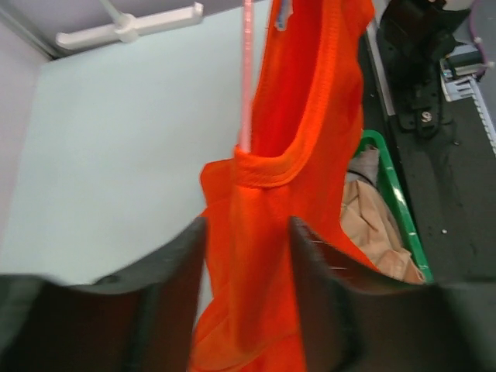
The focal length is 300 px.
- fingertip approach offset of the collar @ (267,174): 1.1 cm.
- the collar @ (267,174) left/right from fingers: 1.0 cm to the right.
